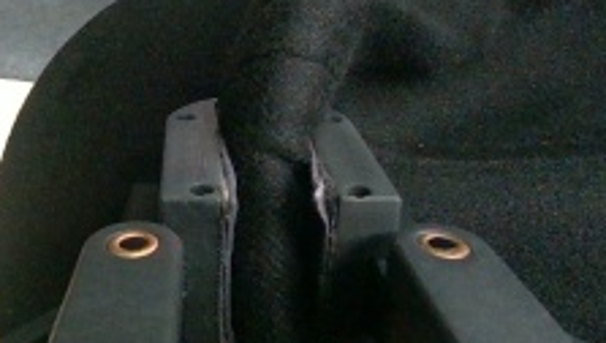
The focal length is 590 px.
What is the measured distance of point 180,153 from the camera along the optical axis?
89mm

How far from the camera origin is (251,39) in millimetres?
98

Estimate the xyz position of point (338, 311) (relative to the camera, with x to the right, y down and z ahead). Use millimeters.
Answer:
(4, 19, 85)

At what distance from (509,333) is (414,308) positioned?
10 mm

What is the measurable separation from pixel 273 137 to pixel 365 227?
21 mm

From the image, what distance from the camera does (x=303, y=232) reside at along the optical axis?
9.0 cm

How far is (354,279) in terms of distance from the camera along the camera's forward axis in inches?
3.30

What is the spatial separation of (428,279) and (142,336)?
1.29 inches

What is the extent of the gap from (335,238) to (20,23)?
1588 millimetres

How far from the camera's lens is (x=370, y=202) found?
3.16 inches

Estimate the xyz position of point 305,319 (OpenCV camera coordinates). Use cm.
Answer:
(0.0, 2.1, 8.7)

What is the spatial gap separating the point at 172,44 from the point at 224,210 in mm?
72

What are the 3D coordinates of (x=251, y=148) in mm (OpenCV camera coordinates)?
(-8, -4, 91)

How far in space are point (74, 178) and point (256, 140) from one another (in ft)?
0.19

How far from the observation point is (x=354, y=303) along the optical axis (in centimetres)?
8.5

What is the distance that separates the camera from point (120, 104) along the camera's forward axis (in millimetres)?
133

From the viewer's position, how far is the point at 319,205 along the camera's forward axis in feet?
0.28

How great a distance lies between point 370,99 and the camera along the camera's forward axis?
135 mm
